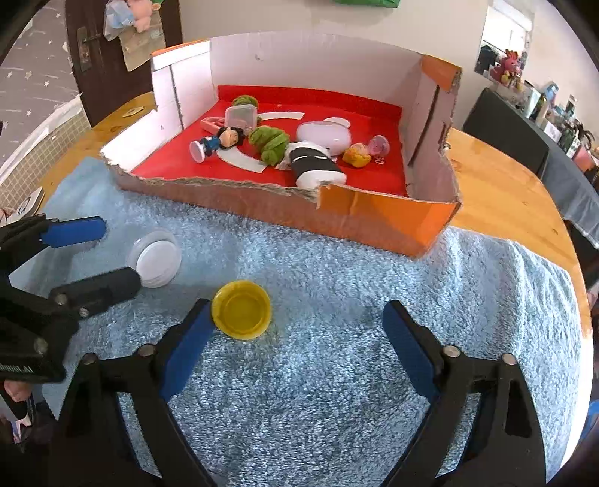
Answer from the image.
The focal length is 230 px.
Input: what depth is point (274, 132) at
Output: 18.3 centimetres.
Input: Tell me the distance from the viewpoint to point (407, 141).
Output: 21.5 centimetres.
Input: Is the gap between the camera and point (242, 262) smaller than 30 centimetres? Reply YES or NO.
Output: YES.
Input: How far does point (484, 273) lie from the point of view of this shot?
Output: 13.2 centimetres.
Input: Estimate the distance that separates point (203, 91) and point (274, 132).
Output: 16.9 centimetres.
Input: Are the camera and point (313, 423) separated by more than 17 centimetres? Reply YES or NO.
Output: NO.
